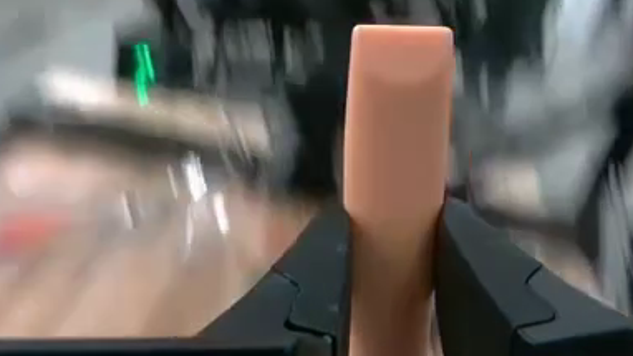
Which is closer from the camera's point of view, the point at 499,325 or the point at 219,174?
the point at 499,325

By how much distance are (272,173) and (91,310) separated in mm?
281

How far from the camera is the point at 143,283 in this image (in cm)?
50.3

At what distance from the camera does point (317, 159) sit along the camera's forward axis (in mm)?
653

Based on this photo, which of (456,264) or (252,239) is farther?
(252,239)

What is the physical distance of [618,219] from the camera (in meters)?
0.628

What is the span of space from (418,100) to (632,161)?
0.644 m

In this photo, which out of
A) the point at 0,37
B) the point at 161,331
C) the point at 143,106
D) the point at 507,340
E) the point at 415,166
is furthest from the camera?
the point at 0,37

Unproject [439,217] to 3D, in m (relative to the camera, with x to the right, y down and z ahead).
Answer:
(0.022, 0.007, 0.095)

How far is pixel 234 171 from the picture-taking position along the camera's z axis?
2.209 feet

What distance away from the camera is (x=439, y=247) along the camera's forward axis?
90 mm

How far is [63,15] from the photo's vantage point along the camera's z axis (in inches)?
142.73

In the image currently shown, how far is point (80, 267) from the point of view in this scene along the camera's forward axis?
504mm

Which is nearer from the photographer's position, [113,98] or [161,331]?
[161,331]

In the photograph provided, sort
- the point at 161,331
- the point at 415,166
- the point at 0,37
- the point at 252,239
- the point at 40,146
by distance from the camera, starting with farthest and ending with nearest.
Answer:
the point at 0,37 → the point at 40,146 → the point at 252,239 → the point at 161,331 → the point at 415,166

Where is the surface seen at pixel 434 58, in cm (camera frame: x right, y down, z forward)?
(2.1, -2.1, 9.1)

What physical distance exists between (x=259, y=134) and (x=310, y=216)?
0.556 feet

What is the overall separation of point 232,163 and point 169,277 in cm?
20.4

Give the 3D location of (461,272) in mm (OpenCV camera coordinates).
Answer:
(21, 13, 77)

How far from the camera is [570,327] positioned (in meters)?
0.059

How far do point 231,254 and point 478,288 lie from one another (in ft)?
1.664

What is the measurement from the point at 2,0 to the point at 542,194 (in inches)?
155.66

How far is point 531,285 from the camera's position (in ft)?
0.229
